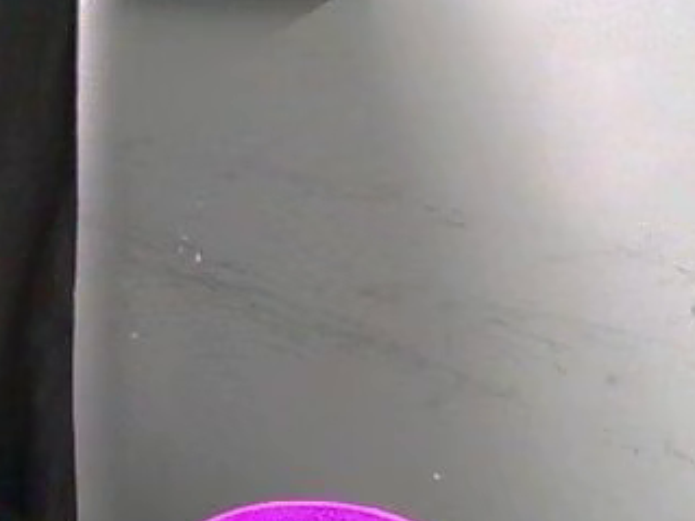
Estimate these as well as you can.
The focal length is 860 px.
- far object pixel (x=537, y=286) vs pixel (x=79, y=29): Pixel (x=79, y=29)
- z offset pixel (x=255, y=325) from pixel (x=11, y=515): 9 inches
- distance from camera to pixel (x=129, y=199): 39 inches
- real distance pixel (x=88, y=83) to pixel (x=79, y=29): 3 inches
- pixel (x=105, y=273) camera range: 40 inches
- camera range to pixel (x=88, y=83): 40 inches
